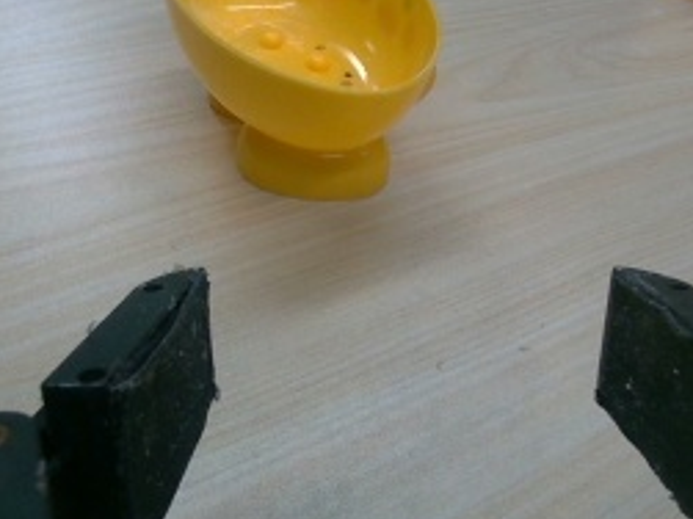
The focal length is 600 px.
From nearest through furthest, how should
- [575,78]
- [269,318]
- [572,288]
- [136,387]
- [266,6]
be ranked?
1. [136,387]
2. [269,318]
3. [572,288]
4. [266,6]
5. [575,78]

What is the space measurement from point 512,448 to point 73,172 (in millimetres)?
159

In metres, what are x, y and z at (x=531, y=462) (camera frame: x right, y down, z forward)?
(0.047, 0.051, 0.150)

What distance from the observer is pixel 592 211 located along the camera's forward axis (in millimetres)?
218

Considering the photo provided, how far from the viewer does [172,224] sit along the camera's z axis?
188 mm

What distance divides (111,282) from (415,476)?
9.8 cm

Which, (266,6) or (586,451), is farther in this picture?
(266,6)

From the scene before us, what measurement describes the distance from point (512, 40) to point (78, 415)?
0.944ft

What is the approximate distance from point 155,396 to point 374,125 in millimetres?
109

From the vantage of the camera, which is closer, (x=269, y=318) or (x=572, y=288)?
(x=269, y=318)

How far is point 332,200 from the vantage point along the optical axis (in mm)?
204

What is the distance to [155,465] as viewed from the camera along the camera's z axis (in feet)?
0.24

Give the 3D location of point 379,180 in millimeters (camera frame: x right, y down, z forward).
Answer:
(12, -27, 208)

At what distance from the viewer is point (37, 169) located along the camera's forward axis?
0.20 meters

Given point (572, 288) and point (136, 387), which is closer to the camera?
point (136, 387)

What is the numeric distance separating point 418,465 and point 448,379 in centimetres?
2.7

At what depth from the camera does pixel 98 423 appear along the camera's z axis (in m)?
0.07

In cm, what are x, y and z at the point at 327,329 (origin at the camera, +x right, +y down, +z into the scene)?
(-0.5, 2.0, 16.9)

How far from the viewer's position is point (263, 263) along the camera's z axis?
0.18 metres

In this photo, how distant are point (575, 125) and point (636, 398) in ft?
0.63

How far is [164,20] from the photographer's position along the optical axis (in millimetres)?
267

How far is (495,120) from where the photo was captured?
0.25m

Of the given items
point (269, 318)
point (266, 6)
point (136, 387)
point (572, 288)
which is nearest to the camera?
point (136, 387)
